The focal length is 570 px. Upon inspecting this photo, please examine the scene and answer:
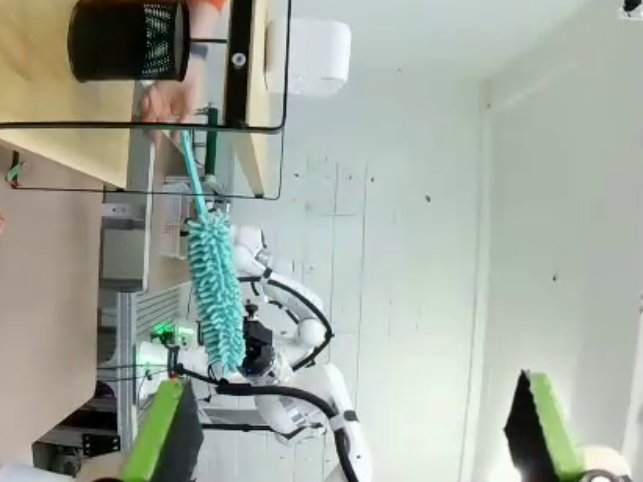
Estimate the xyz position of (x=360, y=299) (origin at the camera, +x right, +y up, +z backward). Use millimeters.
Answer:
(260, -387, -3729)

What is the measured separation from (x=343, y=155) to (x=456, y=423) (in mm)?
1980

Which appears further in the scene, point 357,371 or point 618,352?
point 357,371

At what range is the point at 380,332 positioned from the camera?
3.726m

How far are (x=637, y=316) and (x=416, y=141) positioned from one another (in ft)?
6.624

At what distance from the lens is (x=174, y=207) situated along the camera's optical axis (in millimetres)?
2280

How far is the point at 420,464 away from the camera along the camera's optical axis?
12.224ft

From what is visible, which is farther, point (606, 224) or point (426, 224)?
point (426, 224)

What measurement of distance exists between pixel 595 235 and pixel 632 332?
0.527 m

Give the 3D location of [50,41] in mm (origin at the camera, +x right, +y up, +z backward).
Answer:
(-223, 166, -414)

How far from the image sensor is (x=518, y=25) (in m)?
2.916

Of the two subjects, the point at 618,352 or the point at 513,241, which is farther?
the point at 513,241

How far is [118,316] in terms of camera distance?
1969 millimetres

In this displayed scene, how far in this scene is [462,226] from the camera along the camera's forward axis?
373.3cm

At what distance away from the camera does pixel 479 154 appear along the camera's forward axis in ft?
12.243

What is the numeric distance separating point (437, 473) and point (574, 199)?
2168 mm

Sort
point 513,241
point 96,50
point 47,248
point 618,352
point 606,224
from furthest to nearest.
point 513,241
point 606,224
point 618,352
point 47,248
point 96,50

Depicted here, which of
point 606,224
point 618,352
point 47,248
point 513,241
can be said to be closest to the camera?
point 47,248

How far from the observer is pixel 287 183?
12.256ft

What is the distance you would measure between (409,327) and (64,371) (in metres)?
3.034

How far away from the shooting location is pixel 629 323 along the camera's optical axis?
2153mm

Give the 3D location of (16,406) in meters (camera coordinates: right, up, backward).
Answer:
(-0.422, -0.233, -0.689)

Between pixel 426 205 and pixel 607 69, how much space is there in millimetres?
1630
